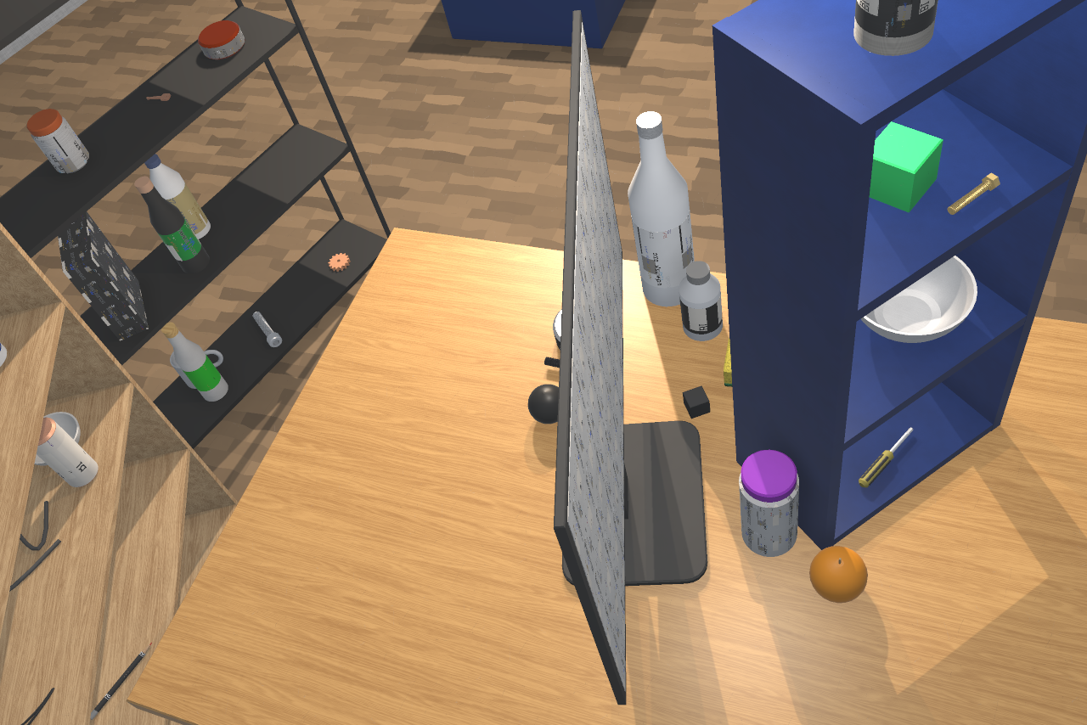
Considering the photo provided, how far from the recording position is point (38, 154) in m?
3.02

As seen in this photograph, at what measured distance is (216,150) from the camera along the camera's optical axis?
287.4 centimetres

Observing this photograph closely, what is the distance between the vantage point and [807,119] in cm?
71.7

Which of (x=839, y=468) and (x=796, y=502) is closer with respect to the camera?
(x=839, y=468)

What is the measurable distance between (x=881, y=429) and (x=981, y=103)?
0.43 m

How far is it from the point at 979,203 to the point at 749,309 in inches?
8.71

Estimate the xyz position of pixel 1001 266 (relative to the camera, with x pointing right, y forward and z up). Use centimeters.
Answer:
(46.6, 103.5, 9.7)

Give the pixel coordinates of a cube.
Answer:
[903, 165]

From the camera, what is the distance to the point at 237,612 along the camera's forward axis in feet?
4.10

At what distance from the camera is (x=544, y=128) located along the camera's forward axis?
267.7cm

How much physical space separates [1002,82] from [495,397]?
73.2 centimetres

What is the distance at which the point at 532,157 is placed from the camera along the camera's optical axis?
261.7 centimetres

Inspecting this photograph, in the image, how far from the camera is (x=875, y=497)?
117.4 centimetres

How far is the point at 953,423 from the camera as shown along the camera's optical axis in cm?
121.4

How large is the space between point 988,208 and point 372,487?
31.93 inches

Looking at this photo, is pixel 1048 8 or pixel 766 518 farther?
pixel 766 518

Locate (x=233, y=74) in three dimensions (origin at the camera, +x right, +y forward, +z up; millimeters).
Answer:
(-595, 1955, 554)

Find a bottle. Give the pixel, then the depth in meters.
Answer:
(660, 216), 1.277 meters

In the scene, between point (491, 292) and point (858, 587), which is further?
point (491, 292)
